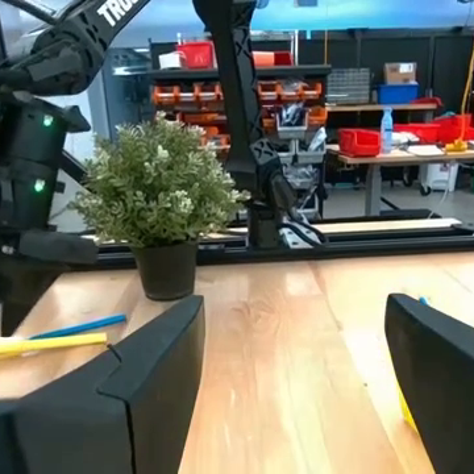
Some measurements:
Edge to edge, how wide is the plant, in cm? Digits only.
17.9
Give the 3D distance separating the blue pen @ (112, 320) and the plant @ (162, 198). Measure in cm. Digits only.
15.6
So how far away from us is the plant in this picture, in cm? Digits only.
45.4
Find the depth of the blue pen @ (112, 320). Measure in cm. Digits only.
48.7
